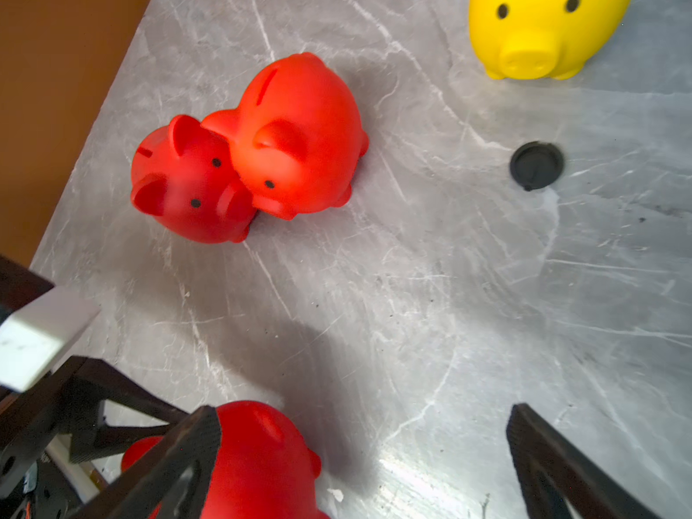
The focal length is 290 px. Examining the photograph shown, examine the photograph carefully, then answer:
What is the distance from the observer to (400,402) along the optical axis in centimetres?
22.3

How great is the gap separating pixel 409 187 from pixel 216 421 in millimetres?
218

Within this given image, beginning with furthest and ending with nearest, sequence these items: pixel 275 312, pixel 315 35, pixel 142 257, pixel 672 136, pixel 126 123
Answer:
1. pixel 126 123
2. pixel 142 257
3. pixel 315 35
4. pixel 275 312
5. pixel 672 136

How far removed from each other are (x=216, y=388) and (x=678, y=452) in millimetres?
347

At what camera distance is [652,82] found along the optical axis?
0.194 m

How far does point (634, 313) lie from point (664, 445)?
6.8 cm

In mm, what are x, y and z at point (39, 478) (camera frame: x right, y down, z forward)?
(-363, 243, 376)

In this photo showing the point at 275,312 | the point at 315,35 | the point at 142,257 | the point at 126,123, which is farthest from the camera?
the point at 126,123

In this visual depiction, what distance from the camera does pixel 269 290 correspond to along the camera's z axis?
11.84 inches

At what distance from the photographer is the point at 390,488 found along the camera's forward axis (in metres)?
0.214

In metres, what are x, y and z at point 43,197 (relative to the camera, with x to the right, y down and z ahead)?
(-0.534, -0.102, 0.552)

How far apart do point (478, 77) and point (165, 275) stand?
39.7 centimetres

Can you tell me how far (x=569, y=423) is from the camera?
0.578 feet

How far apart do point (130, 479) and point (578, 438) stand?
0.733 ft

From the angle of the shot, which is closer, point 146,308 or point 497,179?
point 497,179

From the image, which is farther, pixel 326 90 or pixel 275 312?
pixel 275 312

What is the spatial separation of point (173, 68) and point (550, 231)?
22.55 inches

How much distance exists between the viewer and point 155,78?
1.638 ft

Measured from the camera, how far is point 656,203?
0.589 ft

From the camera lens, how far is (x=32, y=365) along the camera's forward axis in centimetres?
14.7

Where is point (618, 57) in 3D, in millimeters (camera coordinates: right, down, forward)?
(206, -142, 207)

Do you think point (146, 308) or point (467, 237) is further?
point (146, 308)

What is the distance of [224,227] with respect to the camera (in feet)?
0.914
